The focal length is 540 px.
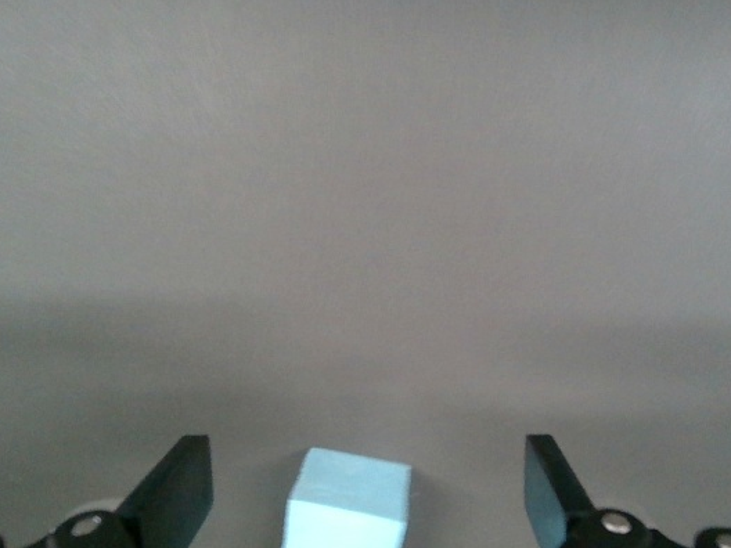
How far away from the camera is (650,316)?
309 mm

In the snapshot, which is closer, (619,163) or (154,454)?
(619,163)

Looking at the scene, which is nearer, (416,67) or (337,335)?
(416,67)

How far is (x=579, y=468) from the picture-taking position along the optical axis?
325 millimetres

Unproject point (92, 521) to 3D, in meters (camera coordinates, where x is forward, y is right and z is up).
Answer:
(0.114, -0.057, -0.051)

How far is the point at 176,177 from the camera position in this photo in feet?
1.040

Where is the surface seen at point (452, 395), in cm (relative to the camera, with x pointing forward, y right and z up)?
(32.4, 5.3, -7.3)

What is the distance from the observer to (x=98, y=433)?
0.342 m

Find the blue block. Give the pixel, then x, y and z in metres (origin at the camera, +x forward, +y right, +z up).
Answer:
[345, 519], at (0.274, -0.010, -0.125)

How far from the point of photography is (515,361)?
318mm

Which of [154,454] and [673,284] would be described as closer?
[673,284]

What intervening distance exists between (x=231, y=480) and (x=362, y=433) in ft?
0.288

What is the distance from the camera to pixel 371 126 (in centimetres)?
30.5

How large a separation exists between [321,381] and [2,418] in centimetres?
20.3

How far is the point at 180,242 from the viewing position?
32.2cm

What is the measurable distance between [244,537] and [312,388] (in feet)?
0.359

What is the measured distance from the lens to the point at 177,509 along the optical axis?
13.4 centimetres

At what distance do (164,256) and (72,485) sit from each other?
160 mm
